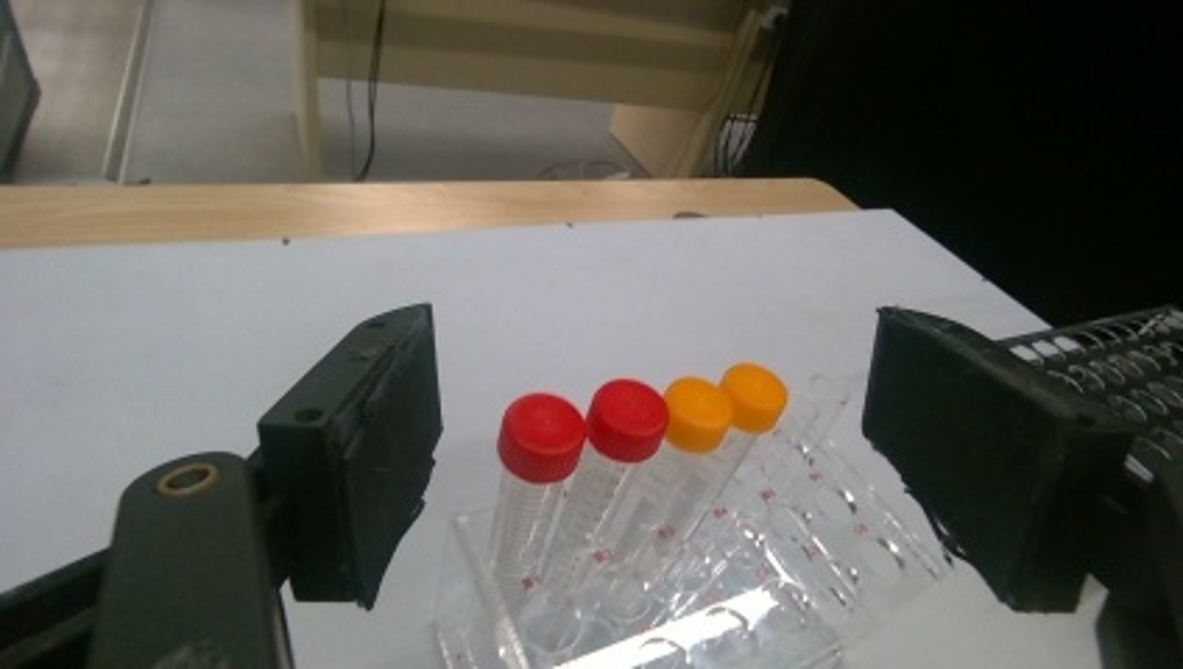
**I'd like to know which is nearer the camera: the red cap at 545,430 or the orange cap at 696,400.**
The red cap.

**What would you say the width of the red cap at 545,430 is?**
~0.8 in.

